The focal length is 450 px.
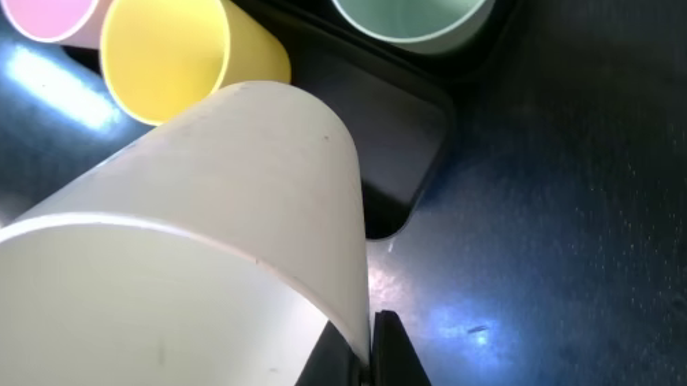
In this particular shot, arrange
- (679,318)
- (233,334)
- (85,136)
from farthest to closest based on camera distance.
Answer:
(85,136) → (679,318) → (233,334)

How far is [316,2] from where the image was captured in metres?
0.275

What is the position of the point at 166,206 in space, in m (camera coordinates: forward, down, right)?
(0.077, 0.002, -0.030)

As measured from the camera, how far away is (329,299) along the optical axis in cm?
7.5

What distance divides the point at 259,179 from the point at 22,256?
2.11 inches

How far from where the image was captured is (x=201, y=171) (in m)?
0.090

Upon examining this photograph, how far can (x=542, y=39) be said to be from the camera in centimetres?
23.9

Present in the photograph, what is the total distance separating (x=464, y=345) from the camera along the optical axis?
261mm

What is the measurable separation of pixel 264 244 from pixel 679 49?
0.810 feet

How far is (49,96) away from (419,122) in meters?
0.294

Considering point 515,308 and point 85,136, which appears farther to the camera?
point 85,136

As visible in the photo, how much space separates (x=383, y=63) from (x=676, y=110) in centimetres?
15.7

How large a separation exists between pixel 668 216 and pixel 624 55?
87 millimetres

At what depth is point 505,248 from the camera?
25.1 cm

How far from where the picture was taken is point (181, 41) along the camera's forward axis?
25.5 centimetres

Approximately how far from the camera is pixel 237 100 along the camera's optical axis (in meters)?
0.130

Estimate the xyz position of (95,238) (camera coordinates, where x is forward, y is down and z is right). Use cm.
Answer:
(11.8, 1.2, -6.3)

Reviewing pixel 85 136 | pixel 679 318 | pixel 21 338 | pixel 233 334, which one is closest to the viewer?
pixel 21 338

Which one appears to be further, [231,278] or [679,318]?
[679,318]

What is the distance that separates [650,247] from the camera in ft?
0.746

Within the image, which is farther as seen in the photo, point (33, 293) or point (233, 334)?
point (233, 334)

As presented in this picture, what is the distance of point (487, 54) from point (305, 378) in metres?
0.226

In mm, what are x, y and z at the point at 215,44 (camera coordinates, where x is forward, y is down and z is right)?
(267, -89, -76)
